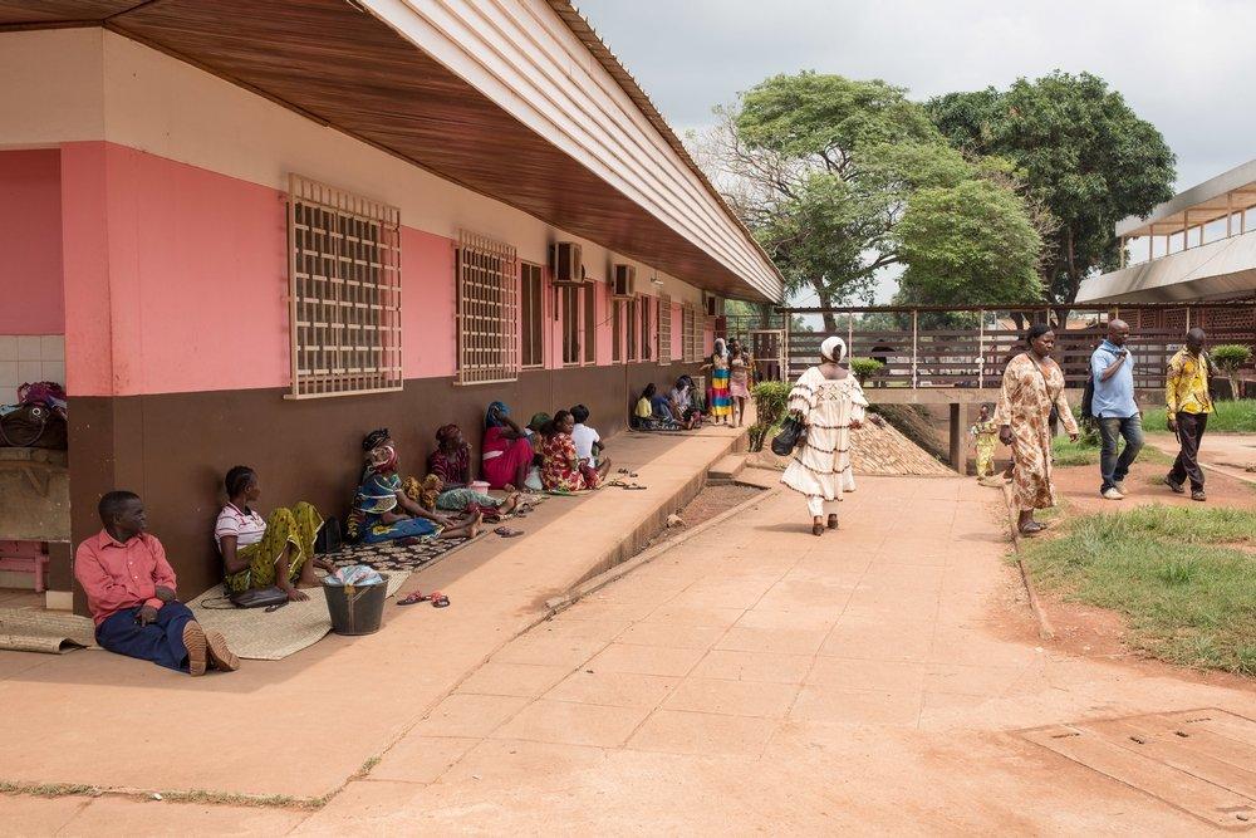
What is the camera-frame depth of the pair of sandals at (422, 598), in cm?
612.5
